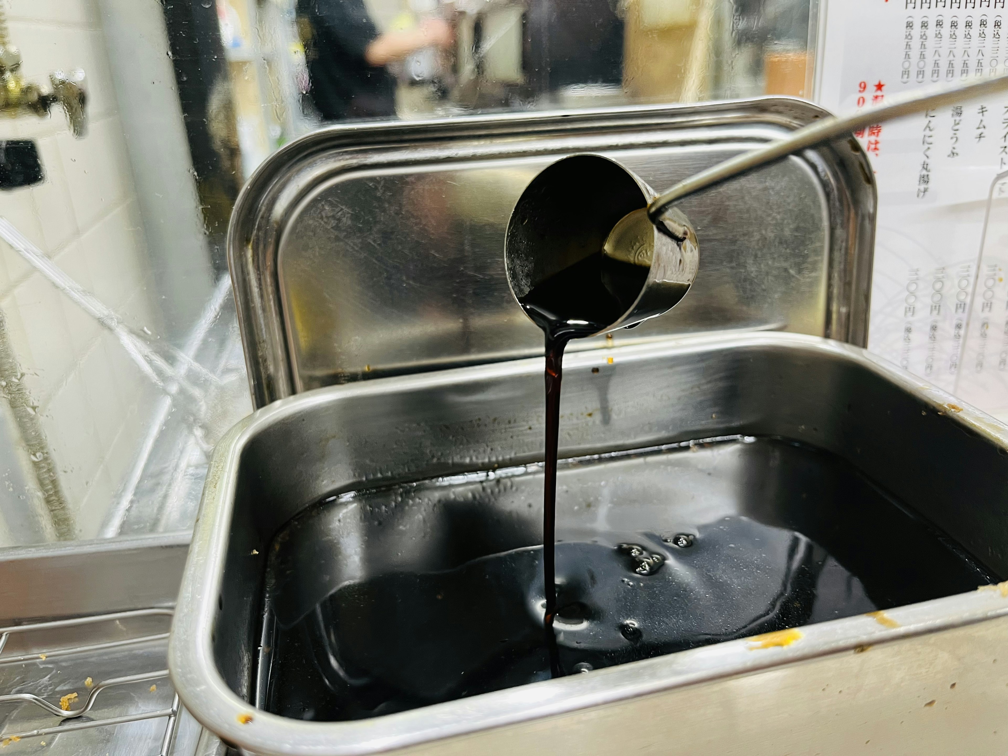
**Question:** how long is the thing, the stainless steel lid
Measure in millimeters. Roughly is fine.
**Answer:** Looks like 251 millimeters.

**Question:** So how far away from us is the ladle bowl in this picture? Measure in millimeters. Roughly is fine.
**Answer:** Looks like 296 millimeters.

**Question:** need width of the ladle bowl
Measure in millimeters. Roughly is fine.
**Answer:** 52 millimeters, roughly.

